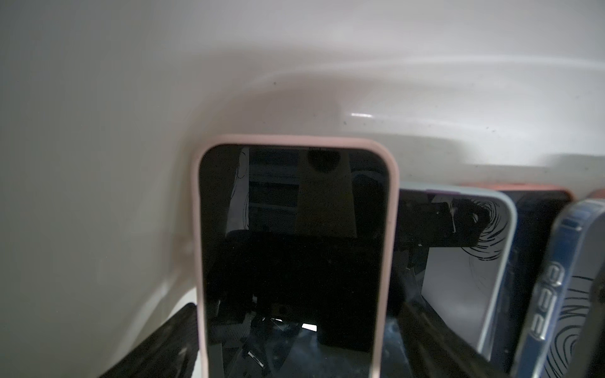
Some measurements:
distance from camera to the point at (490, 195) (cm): 8.9
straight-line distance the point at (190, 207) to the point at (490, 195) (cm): 13.5
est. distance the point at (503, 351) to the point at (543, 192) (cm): 8.4
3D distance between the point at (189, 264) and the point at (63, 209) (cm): 6.0
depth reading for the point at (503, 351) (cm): 11.6
